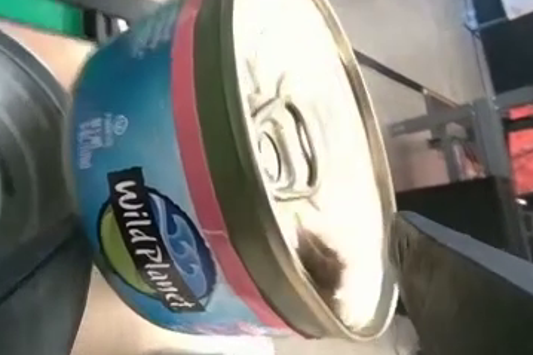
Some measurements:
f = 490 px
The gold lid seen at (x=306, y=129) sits twelve centimetres from the camera.
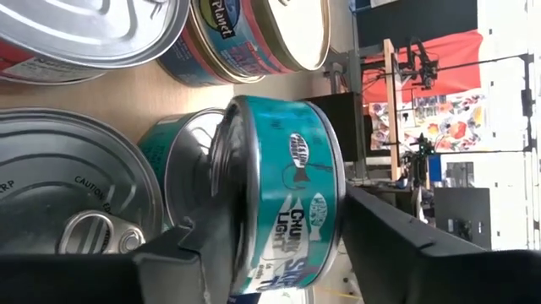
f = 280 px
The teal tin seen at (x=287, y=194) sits nine centimetres from the camera.
